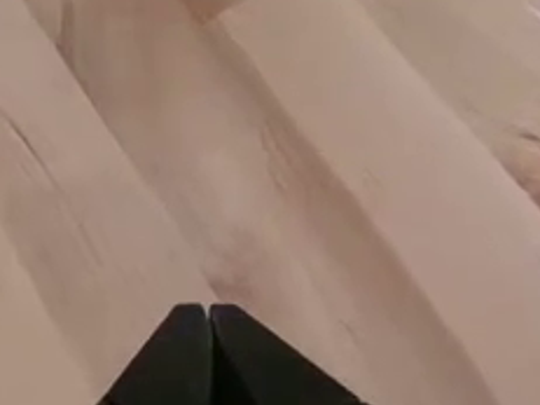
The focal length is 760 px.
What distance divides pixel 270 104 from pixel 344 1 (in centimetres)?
4.5

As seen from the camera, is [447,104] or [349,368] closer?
[349,368]

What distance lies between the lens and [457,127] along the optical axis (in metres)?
0.243

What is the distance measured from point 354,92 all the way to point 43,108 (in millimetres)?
103

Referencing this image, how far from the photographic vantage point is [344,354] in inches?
8.67

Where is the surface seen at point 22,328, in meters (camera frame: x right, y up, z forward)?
(-0.077, -0.039, 0.225)

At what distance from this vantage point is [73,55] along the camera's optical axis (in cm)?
25.7

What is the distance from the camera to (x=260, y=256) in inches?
9.09

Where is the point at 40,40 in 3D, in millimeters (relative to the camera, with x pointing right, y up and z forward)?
(-81, 57, 260)

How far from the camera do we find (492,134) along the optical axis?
0.242 metres

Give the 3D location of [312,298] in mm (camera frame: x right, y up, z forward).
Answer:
(11, -28, 226)

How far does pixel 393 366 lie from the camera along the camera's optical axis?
219mm

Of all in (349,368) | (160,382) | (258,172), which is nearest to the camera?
(160,382)

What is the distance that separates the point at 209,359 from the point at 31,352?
154mm

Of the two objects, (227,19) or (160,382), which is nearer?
(160,382)

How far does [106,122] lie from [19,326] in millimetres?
72

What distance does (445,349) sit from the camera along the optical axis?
0.220m

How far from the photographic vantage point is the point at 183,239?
0.233 m

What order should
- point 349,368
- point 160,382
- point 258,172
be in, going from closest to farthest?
point 160,382, point 349,368, point 258,172

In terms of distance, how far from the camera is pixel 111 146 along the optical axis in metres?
0.245

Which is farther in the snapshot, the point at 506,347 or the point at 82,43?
the point at 82,43

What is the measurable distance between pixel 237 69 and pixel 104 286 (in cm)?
8.4

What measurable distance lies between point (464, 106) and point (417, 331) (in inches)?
2.82
